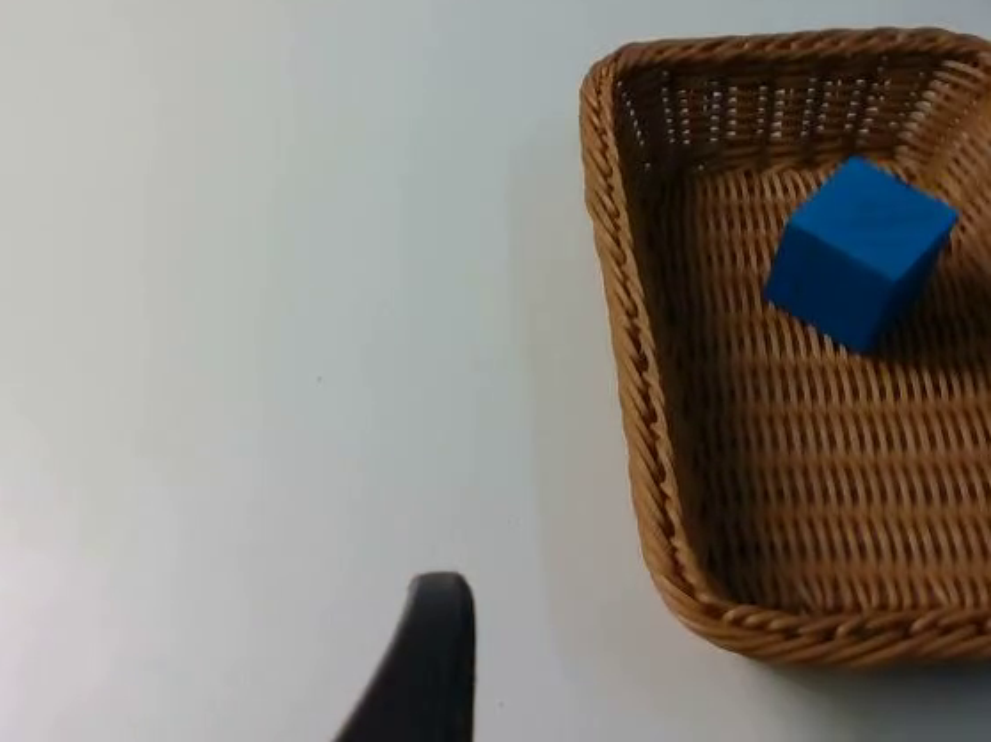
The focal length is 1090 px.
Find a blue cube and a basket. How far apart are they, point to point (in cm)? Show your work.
Blue cube: at (860, 251), depth ≈ 43.0 cm
Basket: at (633, 334), depth ≈ 41.3 cm
Gap across the image ≈ 9.7 cm
Depth gap = 43.0 - 41.3 = 1.7 cm
Straight-line distance = √(gap across the image² + depth gap²) = √(9.7² + 1.7²) = 9.8 cm
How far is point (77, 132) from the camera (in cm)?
60.3
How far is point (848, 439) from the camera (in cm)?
44.3
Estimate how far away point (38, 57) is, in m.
0.646
